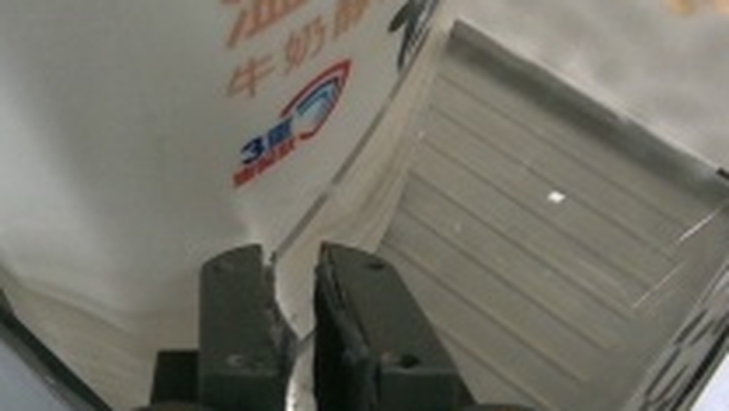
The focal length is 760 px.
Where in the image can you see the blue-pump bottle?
(81,57)

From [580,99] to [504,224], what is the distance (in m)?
0.045

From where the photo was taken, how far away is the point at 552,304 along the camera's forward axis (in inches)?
7.36

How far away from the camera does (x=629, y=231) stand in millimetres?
199

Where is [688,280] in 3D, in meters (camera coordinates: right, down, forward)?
(0.075, 0.018, 0.194)

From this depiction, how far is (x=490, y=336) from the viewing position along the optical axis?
181mm

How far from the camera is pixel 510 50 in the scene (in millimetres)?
223

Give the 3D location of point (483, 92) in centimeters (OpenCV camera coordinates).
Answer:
(3.0, -3.0, 21.5)

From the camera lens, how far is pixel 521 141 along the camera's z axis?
0.209 meters

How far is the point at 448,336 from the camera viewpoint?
0.179 meters

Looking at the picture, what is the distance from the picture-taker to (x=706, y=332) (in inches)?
6.70

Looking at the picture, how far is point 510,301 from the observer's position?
0.186m
